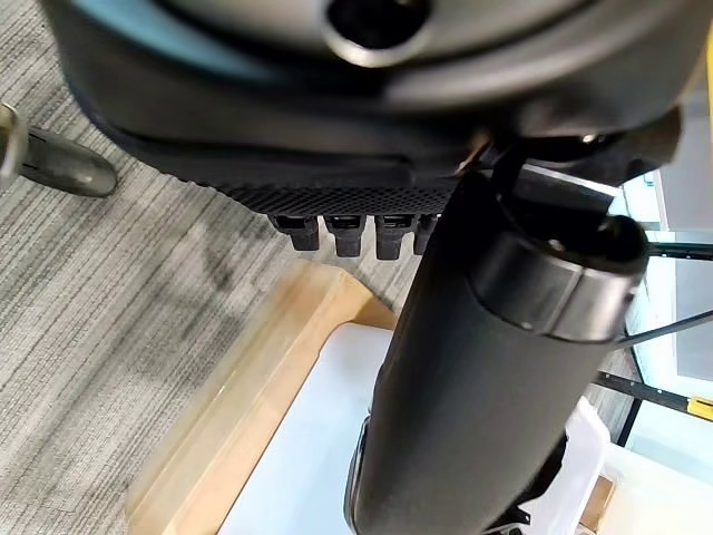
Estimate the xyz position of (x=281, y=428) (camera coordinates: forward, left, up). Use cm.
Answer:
(48.3, 13.3, -21.1)

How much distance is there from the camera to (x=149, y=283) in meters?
0.51

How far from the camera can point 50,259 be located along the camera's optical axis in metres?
0.44

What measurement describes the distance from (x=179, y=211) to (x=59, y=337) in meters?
0.23

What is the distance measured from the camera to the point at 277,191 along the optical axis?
3.25 inches

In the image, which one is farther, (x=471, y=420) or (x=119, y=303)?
(x=119, y=303)

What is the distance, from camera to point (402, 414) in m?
0.08

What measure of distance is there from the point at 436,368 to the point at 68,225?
568 mm

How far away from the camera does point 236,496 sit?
46.8 centimetres

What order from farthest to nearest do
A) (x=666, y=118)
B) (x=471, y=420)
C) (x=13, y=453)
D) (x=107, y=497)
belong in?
(x=107, y=497) → (x=13, y=453) → (x=471, y=420) → (x=666, y=118)

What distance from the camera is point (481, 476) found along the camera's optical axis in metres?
0.08

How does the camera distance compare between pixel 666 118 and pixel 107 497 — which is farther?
pixel 107 497

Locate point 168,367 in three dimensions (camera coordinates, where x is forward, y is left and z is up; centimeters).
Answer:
(53.8, 32.8, -13.8)

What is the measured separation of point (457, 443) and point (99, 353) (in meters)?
0.59

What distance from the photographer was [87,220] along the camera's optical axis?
45.5 centimetres

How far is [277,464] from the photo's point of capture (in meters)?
0.46

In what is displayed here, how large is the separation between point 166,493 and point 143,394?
0.489 ft

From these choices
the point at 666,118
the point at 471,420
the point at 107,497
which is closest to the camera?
the point at 666,118

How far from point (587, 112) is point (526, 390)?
0.157ft

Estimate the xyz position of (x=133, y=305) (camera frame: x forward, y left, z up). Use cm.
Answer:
(49.9, 35.7, -3.7)

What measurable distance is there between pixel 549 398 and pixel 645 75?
0.176 feet

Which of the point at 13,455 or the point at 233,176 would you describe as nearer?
the point at 233,176

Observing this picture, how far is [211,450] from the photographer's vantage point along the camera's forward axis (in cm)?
46.3
